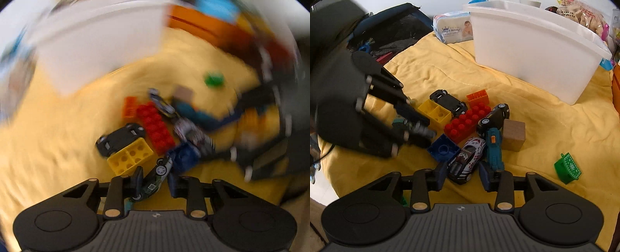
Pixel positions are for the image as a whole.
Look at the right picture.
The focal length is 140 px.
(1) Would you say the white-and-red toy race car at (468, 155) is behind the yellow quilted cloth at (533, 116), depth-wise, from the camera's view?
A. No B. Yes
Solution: A. No
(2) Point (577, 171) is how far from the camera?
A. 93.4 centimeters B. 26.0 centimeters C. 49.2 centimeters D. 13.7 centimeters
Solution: D. 13.7 centimeters
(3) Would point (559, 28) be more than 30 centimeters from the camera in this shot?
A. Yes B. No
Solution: B. No
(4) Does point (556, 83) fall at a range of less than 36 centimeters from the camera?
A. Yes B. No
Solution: A. Yes
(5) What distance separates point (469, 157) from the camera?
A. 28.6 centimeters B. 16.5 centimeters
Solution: B. 16.5 centimeters
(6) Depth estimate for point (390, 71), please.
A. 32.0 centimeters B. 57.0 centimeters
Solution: A. 32.0 centimeters
